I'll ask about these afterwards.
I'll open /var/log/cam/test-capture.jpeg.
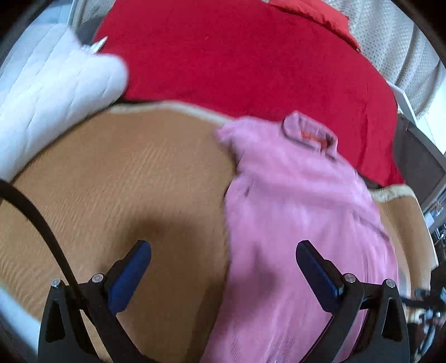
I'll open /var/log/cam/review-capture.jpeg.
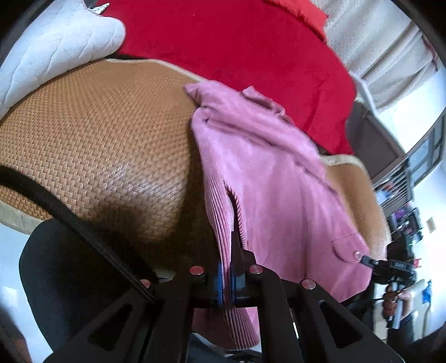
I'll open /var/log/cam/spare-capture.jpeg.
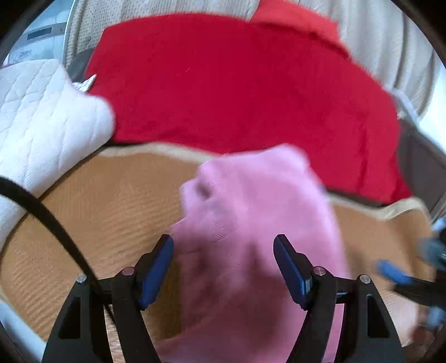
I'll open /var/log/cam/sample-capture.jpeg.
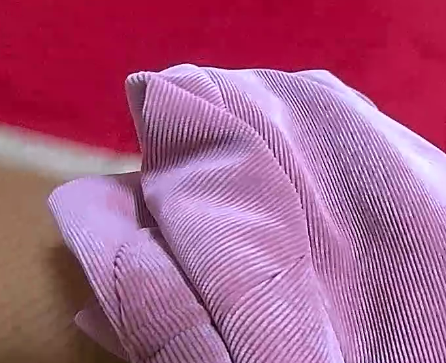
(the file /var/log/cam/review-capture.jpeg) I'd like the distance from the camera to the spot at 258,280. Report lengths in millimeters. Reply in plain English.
Roughly 70 mm from the viewpoint.
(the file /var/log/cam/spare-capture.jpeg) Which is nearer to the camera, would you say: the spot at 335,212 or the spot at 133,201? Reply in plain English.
The spot at 133,201 sits closer.
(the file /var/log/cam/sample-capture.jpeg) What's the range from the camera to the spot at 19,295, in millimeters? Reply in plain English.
It's 226 mm away.
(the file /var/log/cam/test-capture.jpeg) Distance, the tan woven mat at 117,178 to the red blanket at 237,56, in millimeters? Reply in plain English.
approx 444 mm
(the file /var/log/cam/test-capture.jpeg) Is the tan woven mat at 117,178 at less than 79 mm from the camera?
Nope.
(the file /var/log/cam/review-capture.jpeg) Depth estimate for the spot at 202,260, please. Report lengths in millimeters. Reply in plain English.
86 mm or so.
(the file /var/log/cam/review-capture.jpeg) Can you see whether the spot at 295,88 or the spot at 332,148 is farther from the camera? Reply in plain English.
The spot at 332,148 is further.
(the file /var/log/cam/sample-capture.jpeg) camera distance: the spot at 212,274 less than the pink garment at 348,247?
Yep.
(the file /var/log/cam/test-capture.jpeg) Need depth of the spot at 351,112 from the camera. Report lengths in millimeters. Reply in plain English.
Approximately 430 mm.
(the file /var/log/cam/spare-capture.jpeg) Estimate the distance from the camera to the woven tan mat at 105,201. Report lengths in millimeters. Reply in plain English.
Maybe 283 mm.
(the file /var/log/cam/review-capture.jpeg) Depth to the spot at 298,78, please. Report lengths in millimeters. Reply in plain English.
Somewhere near 561 mm.
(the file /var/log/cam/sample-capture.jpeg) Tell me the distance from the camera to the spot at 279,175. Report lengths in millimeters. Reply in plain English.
About 143 mm from the camera.
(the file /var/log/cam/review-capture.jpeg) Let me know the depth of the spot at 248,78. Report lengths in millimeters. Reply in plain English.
Roughly 529 mm from the viewpoint.
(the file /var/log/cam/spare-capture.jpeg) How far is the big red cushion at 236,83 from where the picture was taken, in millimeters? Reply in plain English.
431 mm, roughly.
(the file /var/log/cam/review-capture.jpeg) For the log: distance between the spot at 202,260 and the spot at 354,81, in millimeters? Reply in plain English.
Around 1110 mm, point to point.
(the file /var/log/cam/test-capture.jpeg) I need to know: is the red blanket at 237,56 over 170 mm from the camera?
Yep.
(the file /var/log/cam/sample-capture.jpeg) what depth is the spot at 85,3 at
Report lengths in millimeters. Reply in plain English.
Maybe 393 mm.
